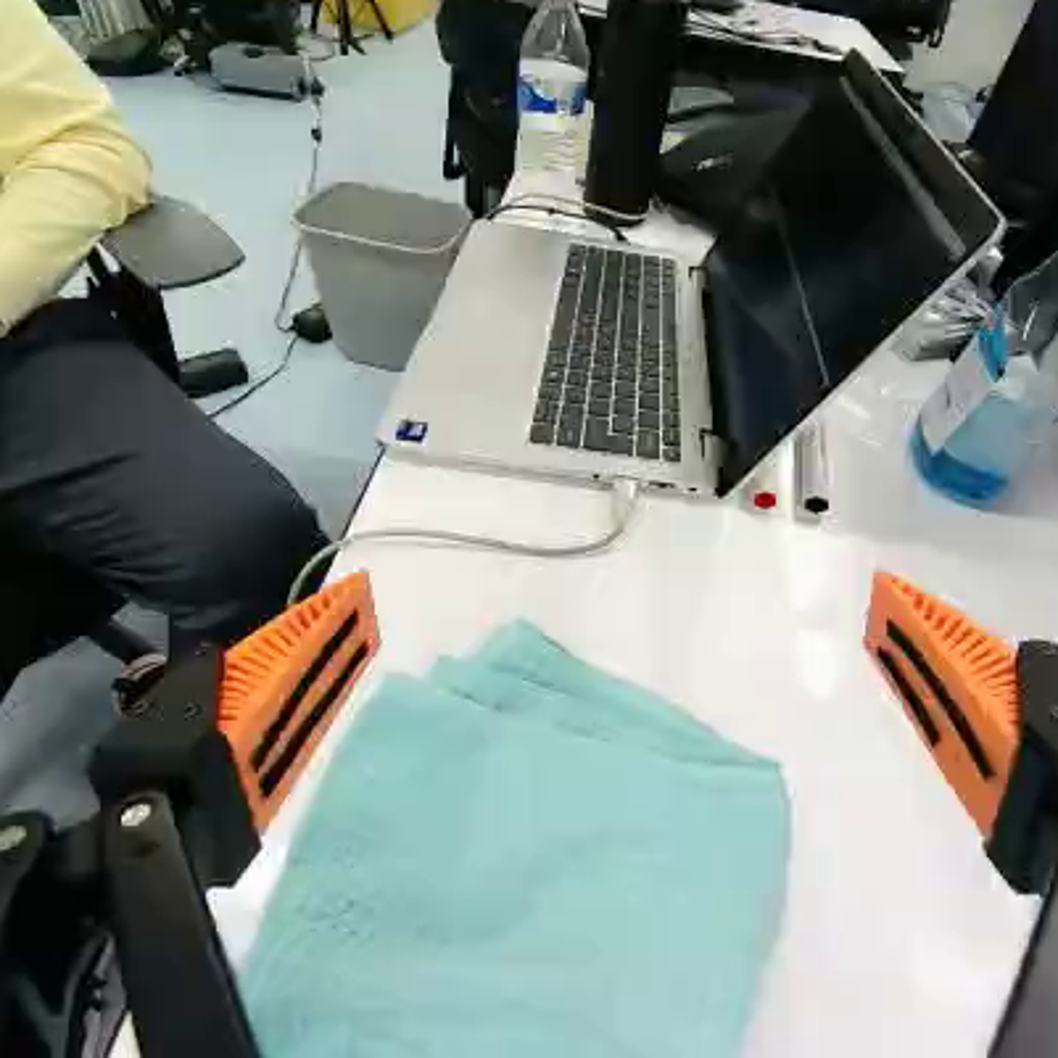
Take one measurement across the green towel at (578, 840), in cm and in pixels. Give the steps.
Actual size ~ 19.9 cm
Opposite edges: (296, 840), (787, 840)
Size in pixels = 787 - 296 = 491 px
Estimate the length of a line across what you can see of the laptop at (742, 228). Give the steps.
Actual size ~ 36.6 cm
Opposite edges: (488, 468), (891, 88)
Size in pixels = sqrt((891 - 488)**2 + (468 - 88)**2) = 554 px
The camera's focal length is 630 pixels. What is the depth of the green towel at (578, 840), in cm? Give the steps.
Depth = focal length * actual size / size in pixels = 630 * 19.9 / 491 = 25.5 cm
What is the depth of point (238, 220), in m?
1.967
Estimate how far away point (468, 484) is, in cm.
39.9
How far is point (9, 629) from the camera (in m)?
0.585
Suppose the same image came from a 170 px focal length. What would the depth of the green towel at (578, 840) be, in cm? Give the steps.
Depth = focal length * actual size / size in pixels = 170 * 19.9 / 491 = 6.9 cm
